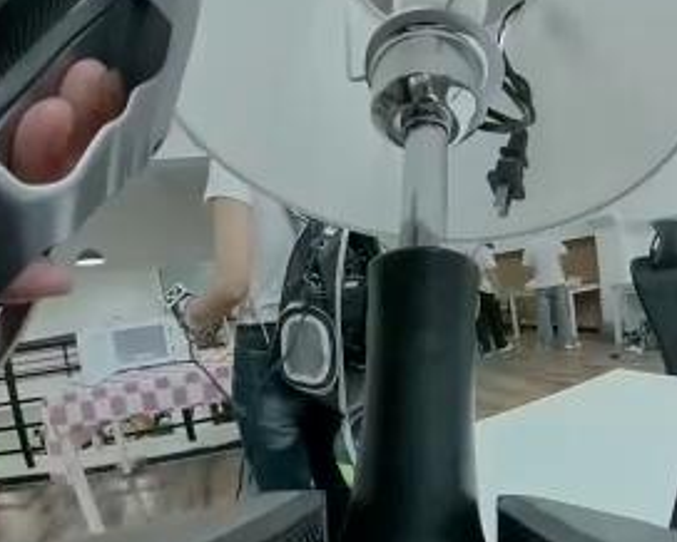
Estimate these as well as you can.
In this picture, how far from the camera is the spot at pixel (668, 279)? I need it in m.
I'd estimate 0.98 m.
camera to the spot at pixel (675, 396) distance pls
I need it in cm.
It's roughly 48 cm from the lens.
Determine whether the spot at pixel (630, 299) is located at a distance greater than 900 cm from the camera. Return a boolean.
false
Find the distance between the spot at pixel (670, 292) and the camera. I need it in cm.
Maybe 97 cm.
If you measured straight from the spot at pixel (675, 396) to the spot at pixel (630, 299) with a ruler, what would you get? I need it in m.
Somewhere around 4.46 m.
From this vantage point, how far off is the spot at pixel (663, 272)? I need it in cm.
99 cm from the camera.
